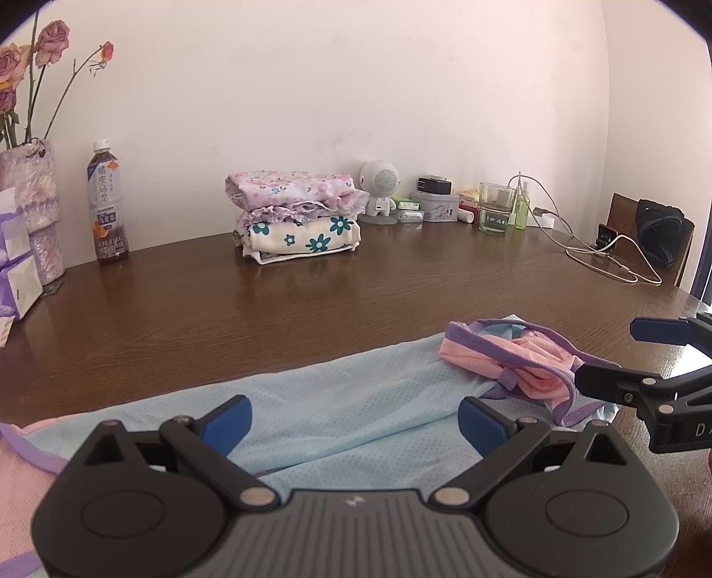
How far is the spot at (357, 384) beyond the spot at (548, 445) as seen from the camera (mm)? Digits only. 133
Please report the distance between the lens and the spot at (463, 349). In mm, please. Digits only. 215
Which is nearer to the camera, would you say: the spot at (182, 444) or the spot at (464, 251)? spot at (182, 444)
As seen in the photo, which lies farther from the camera: the spot at (546, 169) or the spot at (187, 98)? spot at (546, 169)
